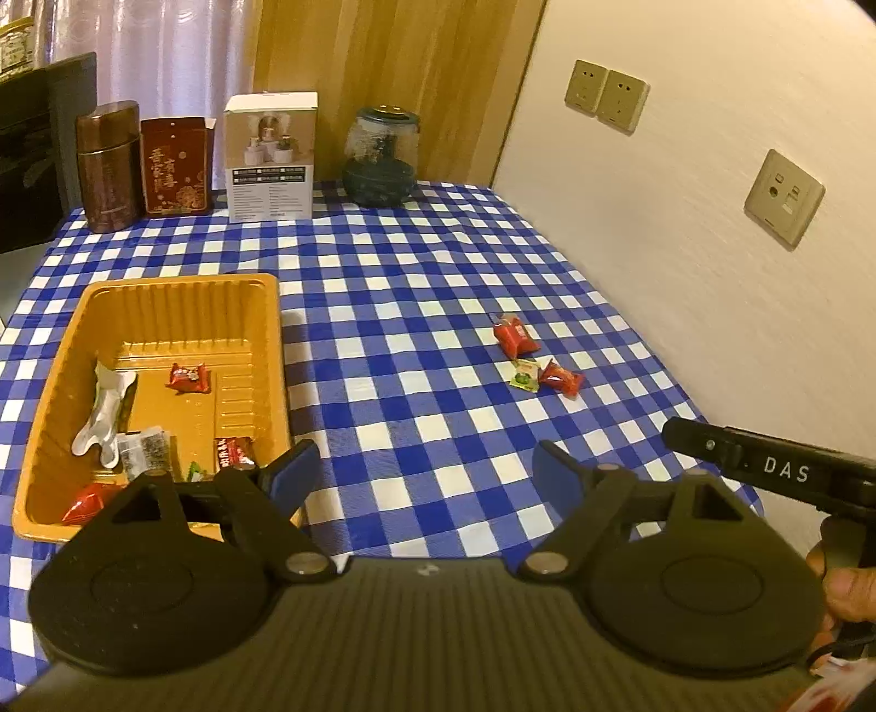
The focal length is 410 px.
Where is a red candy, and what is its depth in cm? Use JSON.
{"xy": [554, 377], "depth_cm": 43.4}
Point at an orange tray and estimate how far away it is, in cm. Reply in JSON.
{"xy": [223, 322], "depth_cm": 39.1}
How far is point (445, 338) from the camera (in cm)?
46.9
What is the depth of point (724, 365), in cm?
42.2
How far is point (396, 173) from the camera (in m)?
0.628
